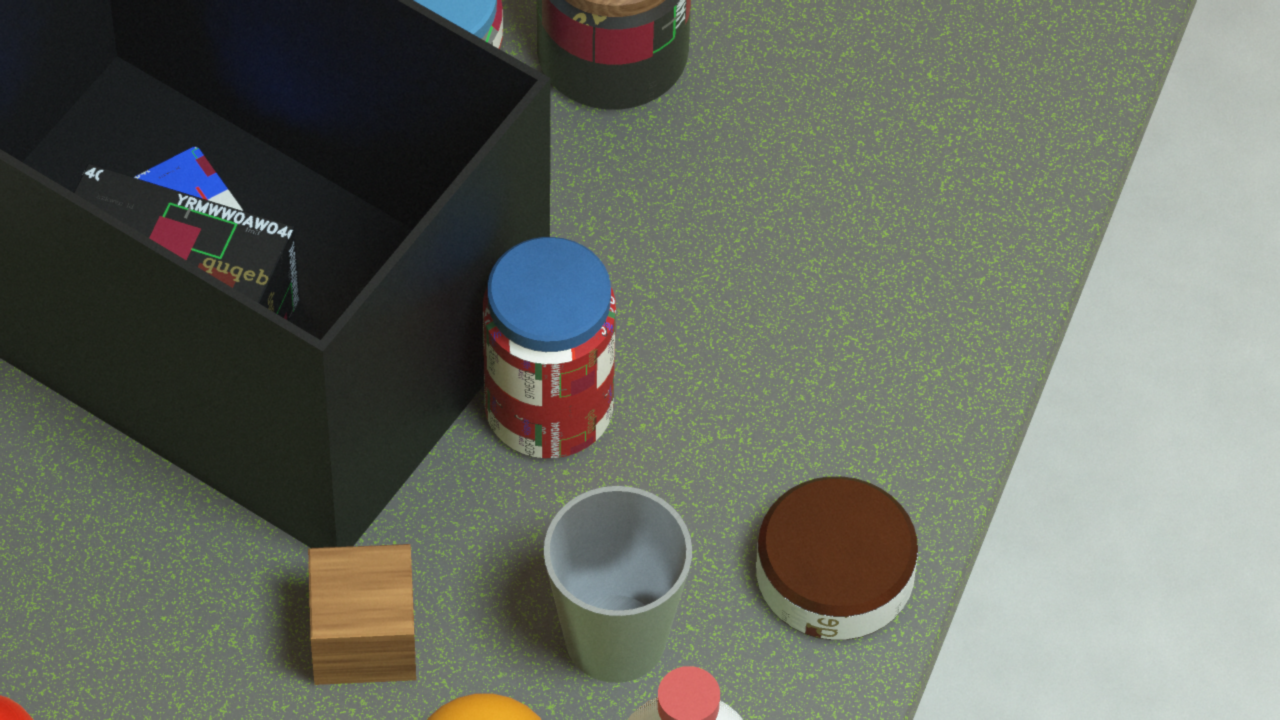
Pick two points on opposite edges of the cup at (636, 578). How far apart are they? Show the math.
Actual span: about 7.4 cm
Edge pixels: (554, 599), (689, 565)
Span in the image = sqrt((689 - 554)^2 + (599 - 565)^2) = 139 px
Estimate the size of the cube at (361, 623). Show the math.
Actual span: about 7.3 cm
Edge pixels: (358, 546), (364, 682)
Span in the image = sqrt((364 - 358)^2 + (682 - 546)^2) = 136 px
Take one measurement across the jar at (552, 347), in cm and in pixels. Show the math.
Actual span: about 6.9 cm
Edge pixels: (484, 347), (614, 347)
Span in the image = 614 - 484 = 130 px
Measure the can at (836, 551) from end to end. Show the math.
Actual span: about 8.8 cm
Edge pixels: (825, 638), (847, 477)
Span in the image = sqrt((847 - 825)^2 + (638 - 477)^2) = 162 px
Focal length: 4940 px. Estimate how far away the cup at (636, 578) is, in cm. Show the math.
Depth = focal length * actual span / span in the image = 4940 * 7.4 / 139 = 263.0 cm
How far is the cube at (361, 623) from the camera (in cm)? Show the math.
Depth = focal length * actual span / span in the image = 4940 * 7.3 / 136 = 265.2 cm
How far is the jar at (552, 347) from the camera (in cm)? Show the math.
Depth = focal length * actual span / span in the image = 4940 * 6.9 / 130 = 262.2 cm
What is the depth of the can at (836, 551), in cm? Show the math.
Depth = focal length * actual span / span in the image = 4940 * 8.8 / 162 = 268.3 cm
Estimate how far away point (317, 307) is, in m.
2.727
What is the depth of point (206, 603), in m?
2.634
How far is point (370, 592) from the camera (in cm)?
257.8
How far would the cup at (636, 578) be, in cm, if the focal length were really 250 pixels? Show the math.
Depth = focal length * actual span / span in the image = 250 * 7.4 / 139 = 13.3 cm
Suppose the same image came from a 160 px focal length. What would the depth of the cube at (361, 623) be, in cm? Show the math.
Depth = focal length * actual span / span in the image = 160 * 7.3 / 136 = 8.6 cm
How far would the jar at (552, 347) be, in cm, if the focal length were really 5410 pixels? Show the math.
Depth = focal length * actual span / span in the image = 5410 * 6.9 / 130 = 287.1 cm
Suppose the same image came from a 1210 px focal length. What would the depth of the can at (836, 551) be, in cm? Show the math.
Depth = focal length * actual span / span in the image = 1210 * 8.8 / 162 = 65.7 cm
